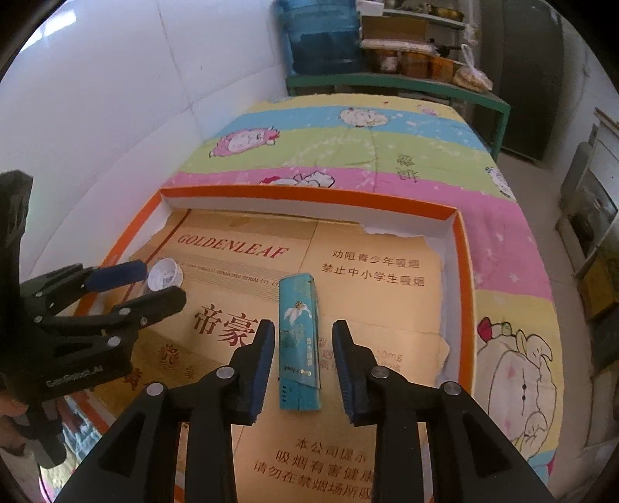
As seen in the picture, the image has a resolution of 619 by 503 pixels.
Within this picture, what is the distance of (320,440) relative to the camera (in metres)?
0.105

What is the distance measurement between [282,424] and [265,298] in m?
0.082

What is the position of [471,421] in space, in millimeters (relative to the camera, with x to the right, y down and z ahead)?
(51, 48, 48)

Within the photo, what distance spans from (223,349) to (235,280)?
53 mm

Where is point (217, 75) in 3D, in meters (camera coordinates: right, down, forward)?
(-0.188, -0.403, 0.363)

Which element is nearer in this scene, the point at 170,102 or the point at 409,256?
the point at 409,256

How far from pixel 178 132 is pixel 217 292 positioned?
336mm

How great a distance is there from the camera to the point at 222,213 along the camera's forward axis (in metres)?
0.225

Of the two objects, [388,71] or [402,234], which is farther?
[388,71]

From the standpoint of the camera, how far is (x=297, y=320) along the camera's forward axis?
0.134 metres

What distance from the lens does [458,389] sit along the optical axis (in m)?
0.062

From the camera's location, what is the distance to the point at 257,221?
20.9 centimetres

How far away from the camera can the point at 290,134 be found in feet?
1.082

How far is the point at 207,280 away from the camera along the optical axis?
0.570 feet

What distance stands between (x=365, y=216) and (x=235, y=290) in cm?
11.4

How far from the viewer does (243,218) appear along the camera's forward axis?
0.706ft

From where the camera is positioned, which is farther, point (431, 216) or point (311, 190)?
point (311, 190)
